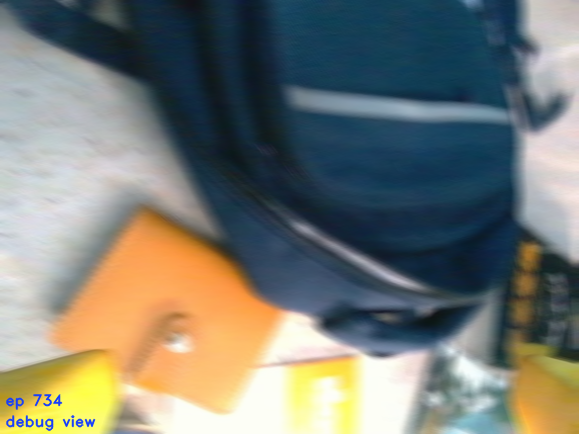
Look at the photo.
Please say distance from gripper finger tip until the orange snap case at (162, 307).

~131 millimetres

